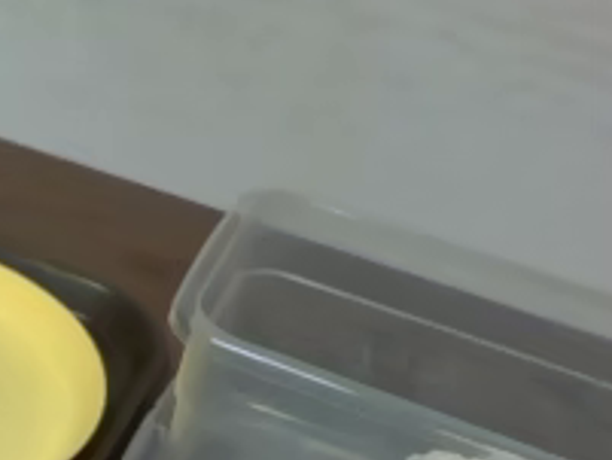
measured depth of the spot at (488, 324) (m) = 0.390
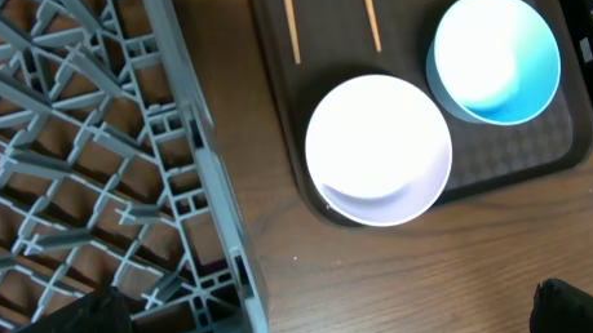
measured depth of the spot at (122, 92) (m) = 0.340
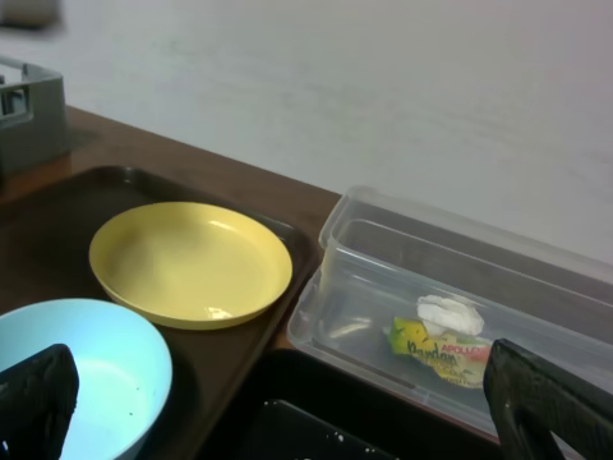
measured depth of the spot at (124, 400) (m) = 0.252
